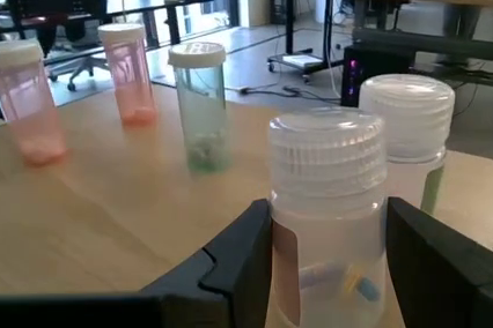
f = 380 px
Query: Which of the white cap at (410, 98) or the pink bottle at (122, 35) would a ball rolled straight from the camera at constant speed take longer to hit, if aimed at each in turn?
(A) the pink bottle (B) the white cap
Result: (A) the pink bottle
Query: Should the photographer's focus distance for the white cap at (410, 98) be set farther or nearer compared with that for the pink bottle at (122, 35)?
(A) nearer (B) farther
Result: (A) nearer
Query: Looking from the camera, where would a wedge on the white cap at (410, 98) stop it from drifting sideways into the pink bottle at (122, 35), left or right?
(A) right (B) left
Result: (B) left
Query: Does a tool sliding straight from the pink bottle at (122, 35) to the white cap at (410, 98) move toward the image's left edge?
(A) yes (B) no
Result: (B) no
